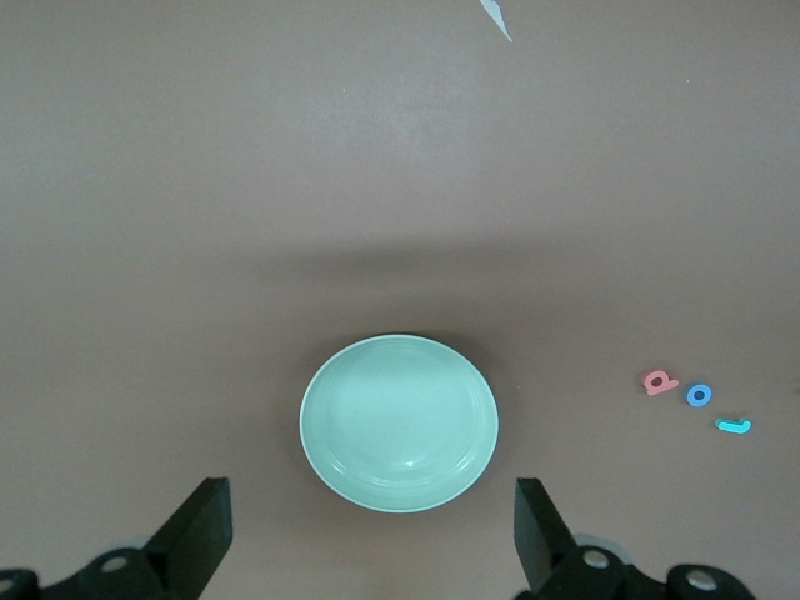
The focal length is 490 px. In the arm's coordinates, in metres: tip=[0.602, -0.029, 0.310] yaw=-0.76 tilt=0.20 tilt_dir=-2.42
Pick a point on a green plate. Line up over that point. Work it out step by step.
Green plate: pixel (398, 413)
Spot straight below the gripper: (398, 275)
Offset right in the picture ≈ -0.004 m
Offset up in the picture ≈ -0.144 m
Picture right, in the arm's axes = (cos(yaw), sin(yaw)) = (cos(-0.76), sin(-0.76)) = (0.725, -0.689)
Picture up, in the arm's axes = (-sin(yaw), cos(yaw)) = (0.689, 0.725)
Move = offset right · picture right + offset up · picture up = -0.004 · (0.725, -0.689) + (-0.144) · (0.689, 0.725) = (-0.102, -0.102) m
Goal = tip + move = (0.602, -0.029) + (-0.102, -0.102) = (0.500, -0.131) m
Distance to move = √((-0.102)² + (-0.102)²) = 0.144 m
Lined up before moving (within 0.02 m)? 0.144 ≥ 0.02, so no
